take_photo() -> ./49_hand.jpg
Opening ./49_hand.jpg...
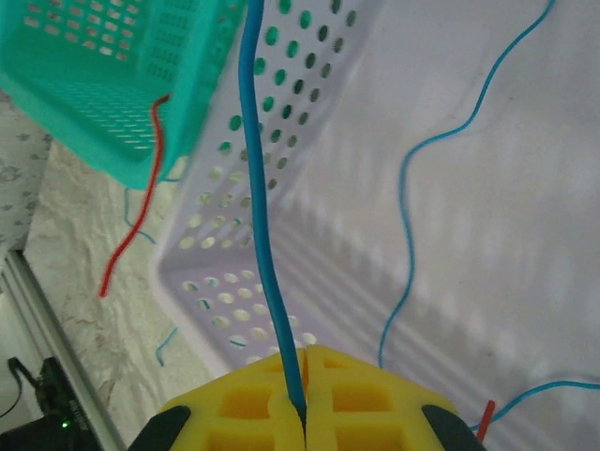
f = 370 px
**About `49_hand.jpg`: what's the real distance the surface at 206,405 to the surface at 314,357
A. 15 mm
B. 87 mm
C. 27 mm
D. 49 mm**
C. 27 mm

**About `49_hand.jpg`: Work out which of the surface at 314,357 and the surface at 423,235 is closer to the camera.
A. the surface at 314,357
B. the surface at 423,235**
A. the surface at 314,357

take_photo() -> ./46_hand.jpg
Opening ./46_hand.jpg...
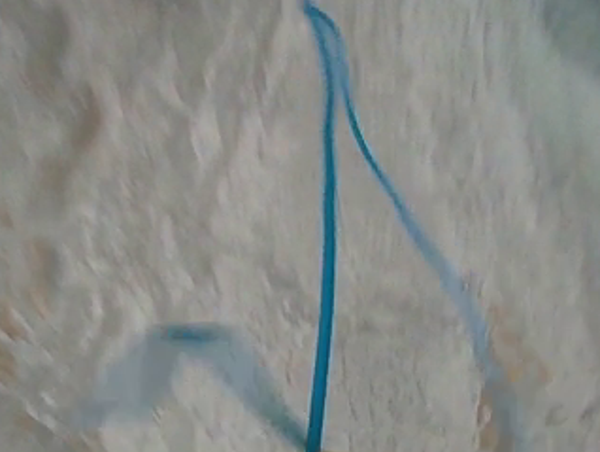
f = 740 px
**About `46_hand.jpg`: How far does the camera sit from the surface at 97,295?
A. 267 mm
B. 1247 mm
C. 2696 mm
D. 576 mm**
A. 267 mm

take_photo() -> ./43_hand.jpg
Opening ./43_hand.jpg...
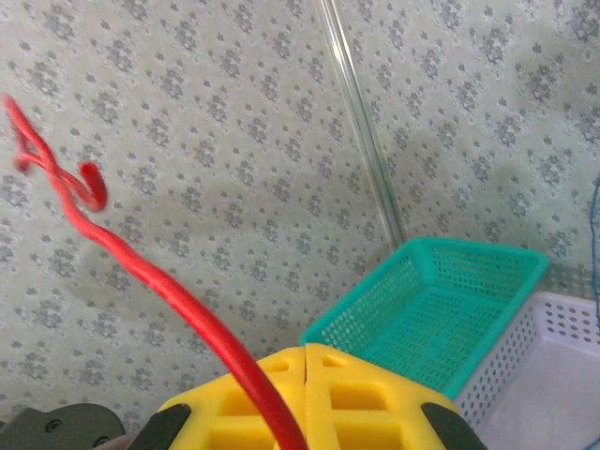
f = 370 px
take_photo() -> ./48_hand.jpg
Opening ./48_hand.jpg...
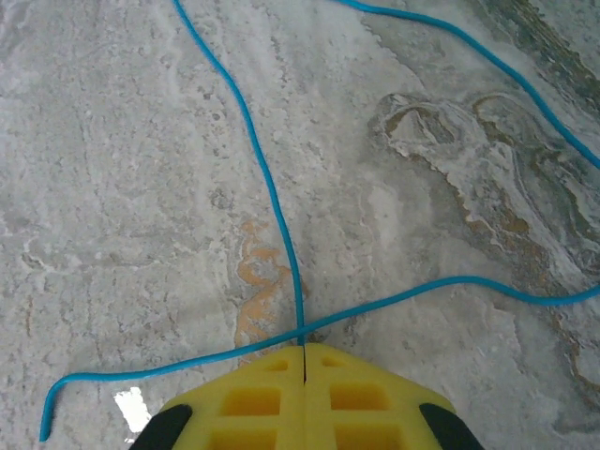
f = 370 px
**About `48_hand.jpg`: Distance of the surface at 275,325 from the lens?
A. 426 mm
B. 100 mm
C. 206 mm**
B. 100 mm

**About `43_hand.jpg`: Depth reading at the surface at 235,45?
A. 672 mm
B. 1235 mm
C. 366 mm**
A. 672 mm

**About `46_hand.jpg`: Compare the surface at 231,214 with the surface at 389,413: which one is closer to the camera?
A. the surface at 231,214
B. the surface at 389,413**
B. the surface at 389,413

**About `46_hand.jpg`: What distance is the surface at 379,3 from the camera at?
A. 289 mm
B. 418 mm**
A. 289 mm

